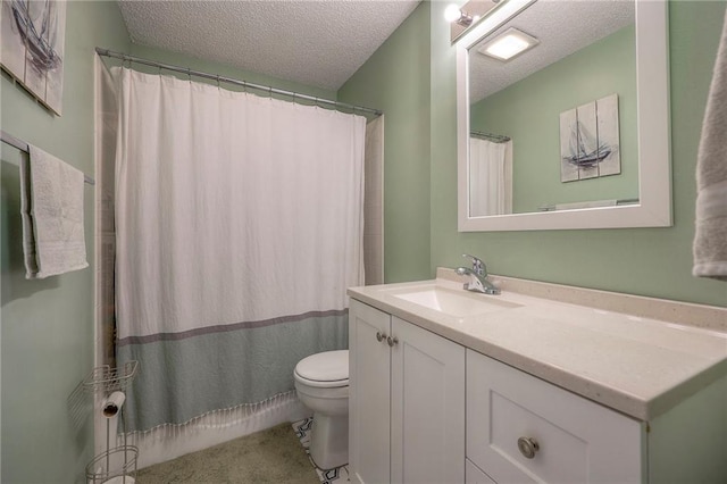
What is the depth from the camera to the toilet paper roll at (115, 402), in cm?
114.2
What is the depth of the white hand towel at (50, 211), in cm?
79.0
